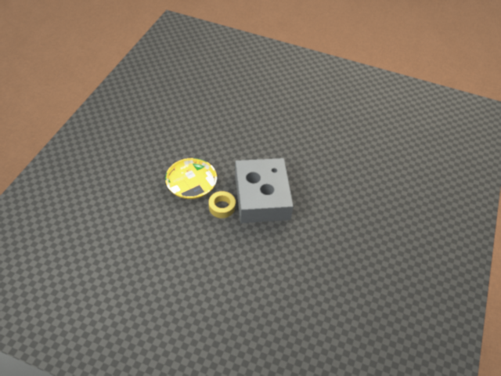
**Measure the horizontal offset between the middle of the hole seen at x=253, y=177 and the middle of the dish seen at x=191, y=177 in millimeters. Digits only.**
124

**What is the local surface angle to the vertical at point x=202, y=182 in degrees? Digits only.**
90

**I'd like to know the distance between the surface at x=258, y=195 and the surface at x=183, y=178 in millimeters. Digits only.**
170

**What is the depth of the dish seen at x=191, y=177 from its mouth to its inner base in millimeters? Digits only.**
14

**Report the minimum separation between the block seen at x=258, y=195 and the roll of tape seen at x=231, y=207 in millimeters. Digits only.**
7

